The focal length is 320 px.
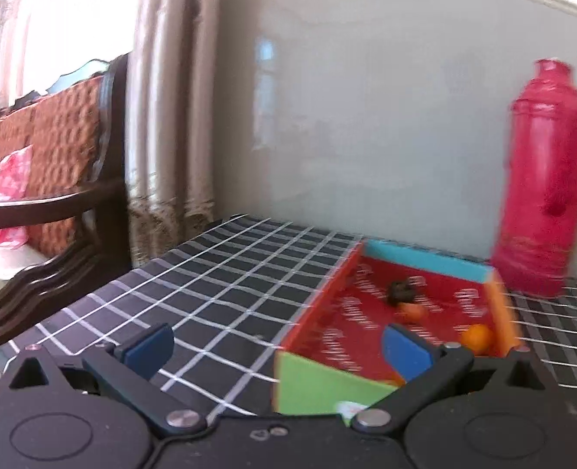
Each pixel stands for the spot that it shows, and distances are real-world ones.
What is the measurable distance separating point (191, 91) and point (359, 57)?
329mm

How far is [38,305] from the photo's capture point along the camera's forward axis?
49.8cm

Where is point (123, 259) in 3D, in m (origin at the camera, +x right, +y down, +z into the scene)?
(-0.394, 0.058, 0.702)

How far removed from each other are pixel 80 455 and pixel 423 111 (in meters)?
0.611

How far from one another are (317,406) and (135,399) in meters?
0.147

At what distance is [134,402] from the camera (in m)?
0.059

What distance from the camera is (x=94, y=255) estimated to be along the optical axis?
25.62 inches

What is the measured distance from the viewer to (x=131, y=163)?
588 mm

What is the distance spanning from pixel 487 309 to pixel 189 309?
32.1 centimetres

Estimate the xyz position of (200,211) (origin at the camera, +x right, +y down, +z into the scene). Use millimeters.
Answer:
(-181, -49, 653)

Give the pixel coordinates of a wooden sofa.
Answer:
[27,198]

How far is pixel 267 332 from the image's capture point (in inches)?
11.47

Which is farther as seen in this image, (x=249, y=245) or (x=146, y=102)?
(x=146, y=102)

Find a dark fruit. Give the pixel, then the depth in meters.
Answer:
[401, 290], 0.341 meters

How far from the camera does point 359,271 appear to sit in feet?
1.276

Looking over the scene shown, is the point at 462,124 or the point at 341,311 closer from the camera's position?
the point at 341,311

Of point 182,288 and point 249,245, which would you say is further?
point 249,245

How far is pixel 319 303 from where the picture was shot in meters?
0.241

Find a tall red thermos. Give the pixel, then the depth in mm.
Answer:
[547,181], 330 mm

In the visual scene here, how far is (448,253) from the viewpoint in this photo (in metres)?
0.522

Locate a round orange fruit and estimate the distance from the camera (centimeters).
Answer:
[478,337], 24.6 centimeters

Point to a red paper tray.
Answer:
(344, 298)
